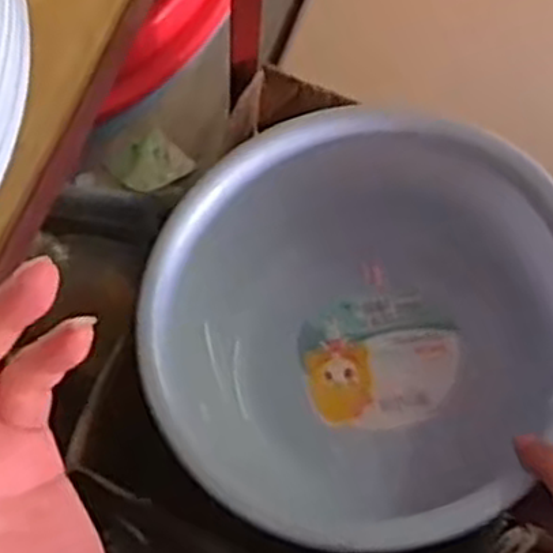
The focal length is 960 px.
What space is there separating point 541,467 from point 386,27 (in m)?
0.760

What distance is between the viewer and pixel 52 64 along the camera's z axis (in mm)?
553

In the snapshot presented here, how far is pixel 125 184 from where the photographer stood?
1.213 m

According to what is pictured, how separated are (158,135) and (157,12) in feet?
0.821

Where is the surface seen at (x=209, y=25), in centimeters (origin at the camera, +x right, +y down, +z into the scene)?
(-7.3, -27.2, 102.1)

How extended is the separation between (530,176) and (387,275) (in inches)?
7.20

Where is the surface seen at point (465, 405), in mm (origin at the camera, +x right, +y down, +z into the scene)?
(161, 109, 853)

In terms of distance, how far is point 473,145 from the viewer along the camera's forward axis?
0.809 metres

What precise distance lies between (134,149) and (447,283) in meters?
0.532

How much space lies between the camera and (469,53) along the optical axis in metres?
1.291

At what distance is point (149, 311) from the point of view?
77.9cm

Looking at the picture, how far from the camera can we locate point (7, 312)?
0.290 m

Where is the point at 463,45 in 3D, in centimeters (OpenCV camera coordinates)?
(25.1, -31.1, 129.0)

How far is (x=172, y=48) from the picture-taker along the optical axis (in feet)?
3.353

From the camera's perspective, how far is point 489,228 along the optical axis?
83.0 cm

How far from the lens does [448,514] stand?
71.3 centimetres

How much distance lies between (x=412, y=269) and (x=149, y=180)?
1.519ft

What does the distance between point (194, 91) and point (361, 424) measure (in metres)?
0.543
